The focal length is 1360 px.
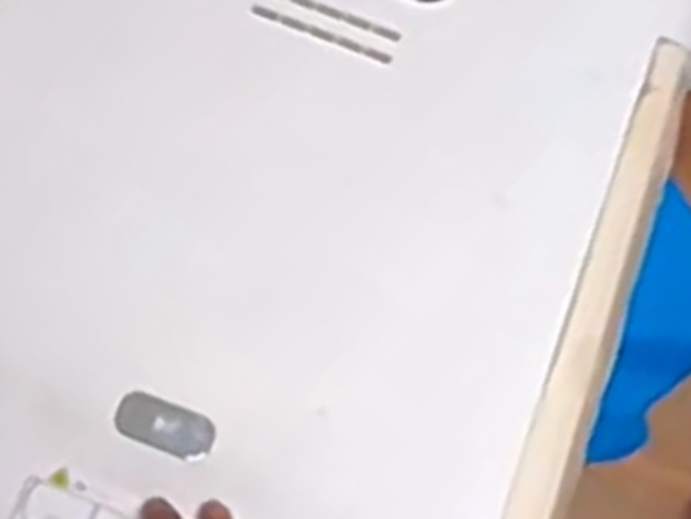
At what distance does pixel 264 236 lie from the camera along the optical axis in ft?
2.369

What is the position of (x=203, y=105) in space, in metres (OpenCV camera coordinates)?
(-0.078, -0.085, 0.741)

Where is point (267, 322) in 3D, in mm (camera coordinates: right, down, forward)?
(-40, 33, 705)

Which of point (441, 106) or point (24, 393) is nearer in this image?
point (24, 393)

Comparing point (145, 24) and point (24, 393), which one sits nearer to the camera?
point (24, 393)

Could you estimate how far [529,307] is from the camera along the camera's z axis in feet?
2.385

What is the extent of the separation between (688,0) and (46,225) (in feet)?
1.276

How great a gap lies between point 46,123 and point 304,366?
190mm

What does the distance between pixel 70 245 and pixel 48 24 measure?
124 mm

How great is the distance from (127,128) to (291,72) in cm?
9.8

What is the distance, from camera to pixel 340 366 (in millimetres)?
701

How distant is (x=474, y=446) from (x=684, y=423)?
24.9cm

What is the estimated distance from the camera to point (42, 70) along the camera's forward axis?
0.721 meters

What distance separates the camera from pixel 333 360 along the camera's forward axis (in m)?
0.701

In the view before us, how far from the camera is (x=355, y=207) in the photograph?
0.734 meters

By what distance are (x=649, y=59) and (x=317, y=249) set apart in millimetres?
223

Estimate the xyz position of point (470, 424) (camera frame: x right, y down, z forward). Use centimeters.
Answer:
(6.3, 8.4, 70.4)

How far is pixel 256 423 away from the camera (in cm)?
68.6

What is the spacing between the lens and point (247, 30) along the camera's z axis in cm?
75.5

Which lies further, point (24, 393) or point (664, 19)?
point (664, 19)

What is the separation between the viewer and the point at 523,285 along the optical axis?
0.731 metres
